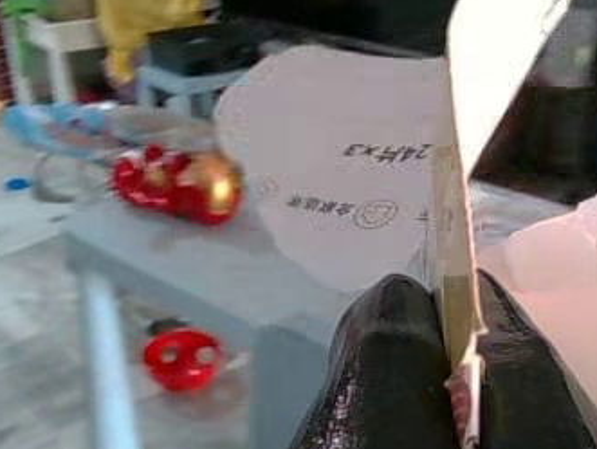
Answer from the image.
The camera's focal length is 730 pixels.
Estimate the distance between the camera and point column 594, row 235. Use centimetres.

13.0

How much more distant from the viewpoint is point column 159, row 264 than point column 356, row 219, in centimetres?

77.4

Guess how far point column 190, row 357 is from the lens. Use centimetres.

139.3

What is the distance between the camera and point column 552, row 228, in centimetres?

13.8

How far is point column 404, row 343 from point column 552, row 228, in centimetres?

7.9

